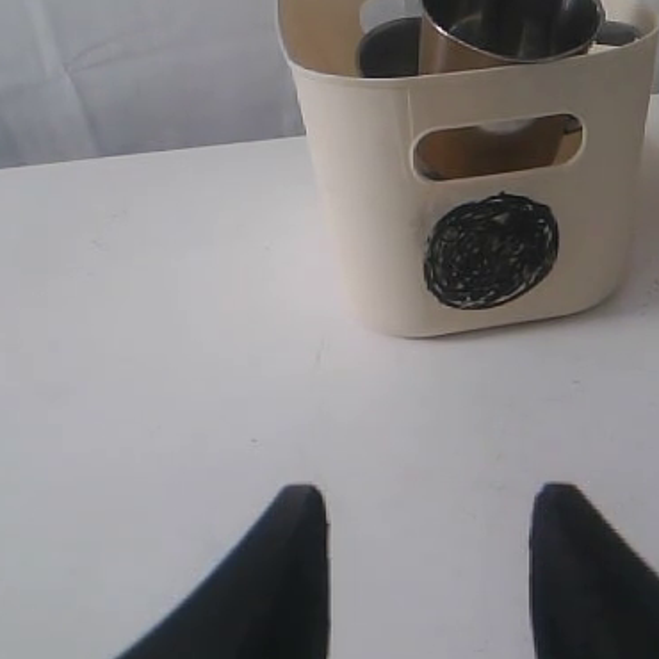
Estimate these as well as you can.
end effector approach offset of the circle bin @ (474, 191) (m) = 0.335
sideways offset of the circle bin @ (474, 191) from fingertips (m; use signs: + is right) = 0.028
